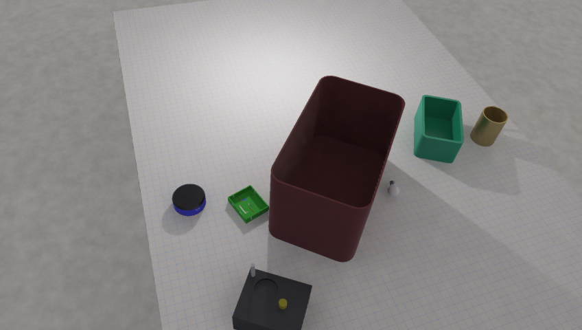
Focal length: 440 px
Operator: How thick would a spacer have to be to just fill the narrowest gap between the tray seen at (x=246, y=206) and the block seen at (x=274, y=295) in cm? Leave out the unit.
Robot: 15.9
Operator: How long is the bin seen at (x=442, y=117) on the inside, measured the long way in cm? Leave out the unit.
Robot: 17.4
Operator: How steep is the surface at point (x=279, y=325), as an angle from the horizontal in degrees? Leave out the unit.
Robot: 0
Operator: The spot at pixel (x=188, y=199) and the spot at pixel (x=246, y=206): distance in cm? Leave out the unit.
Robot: 15.1
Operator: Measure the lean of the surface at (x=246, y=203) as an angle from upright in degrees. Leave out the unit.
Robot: 90
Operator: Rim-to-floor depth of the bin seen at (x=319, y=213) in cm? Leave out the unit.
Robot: 22.9
